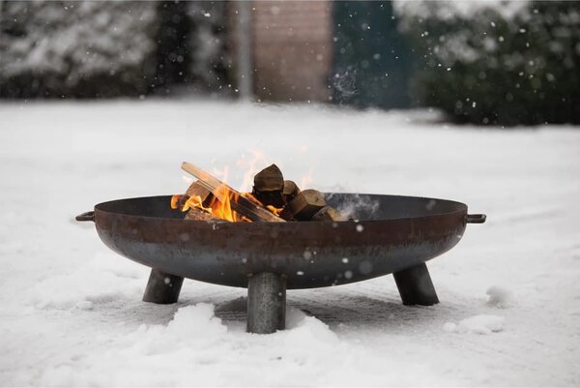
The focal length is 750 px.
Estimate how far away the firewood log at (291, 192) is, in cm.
302.7
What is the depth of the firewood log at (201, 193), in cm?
286.5
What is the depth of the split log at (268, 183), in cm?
291.8
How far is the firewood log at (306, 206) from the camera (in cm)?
284.0
